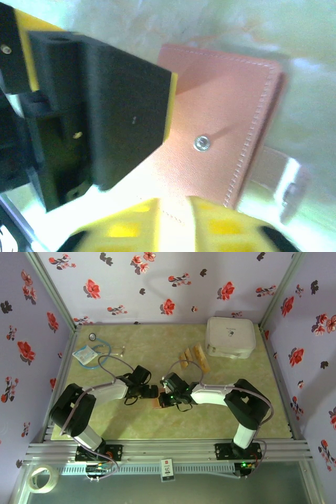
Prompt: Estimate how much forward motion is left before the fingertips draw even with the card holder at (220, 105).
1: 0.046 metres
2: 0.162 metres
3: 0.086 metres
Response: 1

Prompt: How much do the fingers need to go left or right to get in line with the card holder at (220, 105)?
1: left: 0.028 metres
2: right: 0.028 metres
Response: 2

